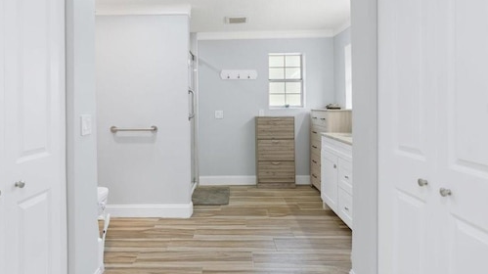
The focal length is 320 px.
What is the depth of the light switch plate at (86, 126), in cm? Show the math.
Endpoints: (86, 114), (86, 135)
Actual size ≈ 13.2 cm
Size in the image = 135 - 114 = 21 px
Distance = focal length × actual size / size in the image = 320 × 13.2 / 21 = 201.1 cm
